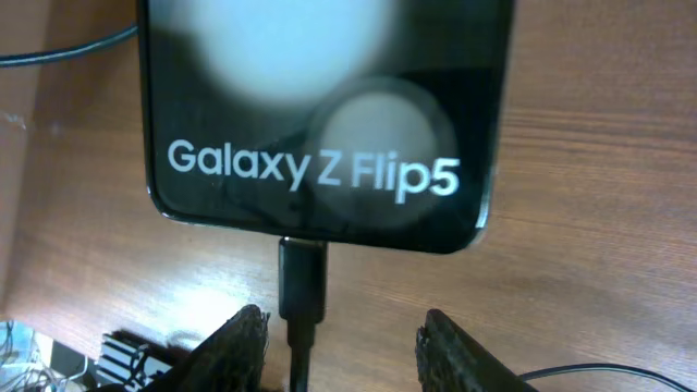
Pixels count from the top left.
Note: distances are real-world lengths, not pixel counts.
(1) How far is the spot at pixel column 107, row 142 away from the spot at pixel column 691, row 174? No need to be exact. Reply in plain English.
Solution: The spot at pixel column 691, row 174 lies at a distance from the spot at pixel column 107, row 142 of about 762mm.
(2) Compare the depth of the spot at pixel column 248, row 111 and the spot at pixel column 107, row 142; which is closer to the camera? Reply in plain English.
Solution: In the depth comparison of the spot at pixel column 248, row 111 and the spot at pixel column 107, row 142, the closer one is the spot at pixel column 248, row 111.
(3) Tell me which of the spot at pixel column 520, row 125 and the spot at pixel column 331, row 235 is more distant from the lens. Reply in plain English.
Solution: In terms of distance to the camera, between the spot at pixel column 520, row 125 and the spot at pixel column 331, row 235 the larger belongs to the spot at pixel column 520, row 125.
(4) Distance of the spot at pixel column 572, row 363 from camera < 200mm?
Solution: no
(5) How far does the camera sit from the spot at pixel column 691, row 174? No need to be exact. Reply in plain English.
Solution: Along the camera's viewing axis, the spot at pixel column 691, row 174 is 281mm out.
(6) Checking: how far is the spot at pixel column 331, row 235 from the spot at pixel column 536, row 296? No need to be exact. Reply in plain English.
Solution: The segment joining the spot at pixel column 331, row 235 and the spot at pixel column 536, row 296 has a length of 316mm.
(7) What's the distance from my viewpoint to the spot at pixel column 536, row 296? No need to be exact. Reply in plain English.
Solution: The spot at pixel column 536, row 296 appears at a camera distance of 318mm.
